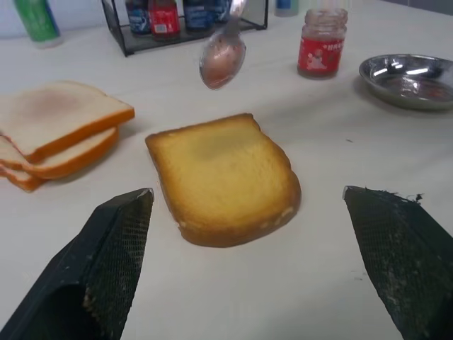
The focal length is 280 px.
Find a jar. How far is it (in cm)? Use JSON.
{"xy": [324, 28], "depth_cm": 35.9}
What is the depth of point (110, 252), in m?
0.066
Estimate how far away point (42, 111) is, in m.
0.273
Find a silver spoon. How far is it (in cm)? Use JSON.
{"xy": [224, 51], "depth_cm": 19.8}
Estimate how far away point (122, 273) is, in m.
0.072
